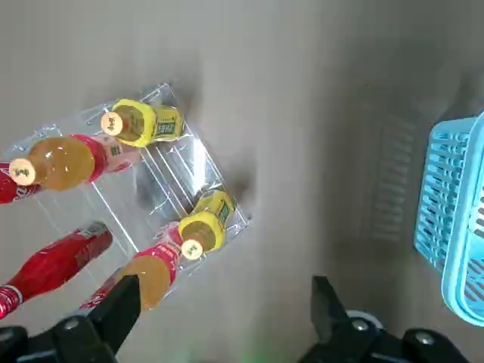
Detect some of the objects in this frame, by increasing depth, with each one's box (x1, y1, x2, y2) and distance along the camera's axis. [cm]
- red bottle: [0, 162, 41, 203]; 33.5 cm
- red bottle: [0, 222, 113, 319]; 34.7 cm
- yellow-labeled bottle: [101, 99, 184, 147]; 37.9 cm
- pink-labeled juice bottle: [116, 222, 182, 310]; 38.1 cm
- pink-labeled juice bottle: [71, 134, 107, 183]; 38.2 cm
- yellow-labeled bottle: [178, 189, 234, 260]; 41.1 cm
- pink-labeled juice bottle: [92, 134, 141, 172]; 43.9 cm
- blue plastic basket: [414, 113, 484, 326]; 44.8 cm
- clear plastic tray: [4, 84, 248, 293]; 58.8 cm

